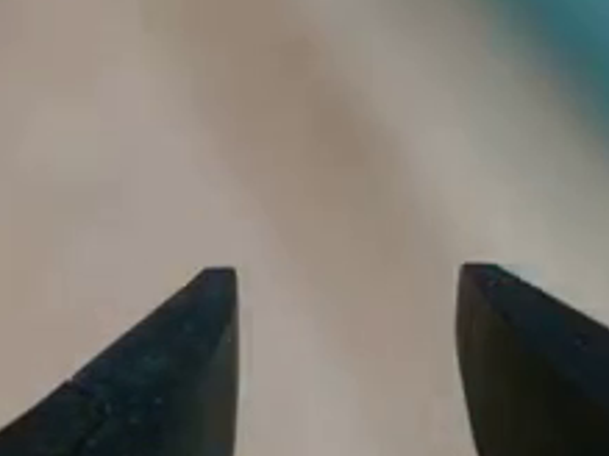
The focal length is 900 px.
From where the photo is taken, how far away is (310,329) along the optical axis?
228 mm

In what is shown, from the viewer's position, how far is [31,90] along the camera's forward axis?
265mm

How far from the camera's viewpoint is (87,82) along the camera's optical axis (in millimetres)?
265

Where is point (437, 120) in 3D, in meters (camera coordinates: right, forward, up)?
(0.037, 0.254, 0.031)

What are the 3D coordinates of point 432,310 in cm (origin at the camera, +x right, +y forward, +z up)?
(3.1, 22.9, -2.0)

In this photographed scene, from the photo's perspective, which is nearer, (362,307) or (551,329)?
(551,329)

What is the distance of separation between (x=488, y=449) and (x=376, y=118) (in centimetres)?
16.7

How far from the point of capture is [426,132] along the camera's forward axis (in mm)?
253

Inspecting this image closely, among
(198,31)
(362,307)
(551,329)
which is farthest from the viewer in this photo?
(198,31)

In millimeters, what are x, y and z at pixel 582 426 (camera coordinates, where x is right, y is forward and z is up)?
(22, 75, -16)

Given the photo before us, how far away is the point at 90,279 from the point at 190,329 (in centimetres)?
15.8

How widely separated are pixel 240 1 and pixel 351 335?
114 mm

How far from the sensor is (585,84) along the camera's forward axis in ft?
0.77

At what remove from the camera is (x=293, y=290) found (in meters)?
0.23

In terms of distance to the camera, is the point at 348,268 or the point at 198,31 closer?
the point at 348,268

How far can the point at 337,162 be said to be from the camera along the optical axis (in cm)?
24.9

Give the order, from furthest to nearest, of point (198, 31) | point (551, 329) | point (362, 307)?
1. point (198, 31)
2. point (362, 307)
3. point (551, 329)

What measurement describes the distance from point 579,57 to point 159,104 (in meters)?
0.12

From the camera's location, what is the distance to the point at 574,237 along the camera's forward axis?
0.24 metres

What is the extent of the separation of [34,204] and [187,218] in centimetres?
4.4

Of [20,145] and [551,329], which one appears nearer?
[551,329]

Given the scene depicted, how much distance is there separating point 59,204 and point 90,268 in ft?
0.07

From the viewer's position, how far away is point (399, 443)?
0.705 ft
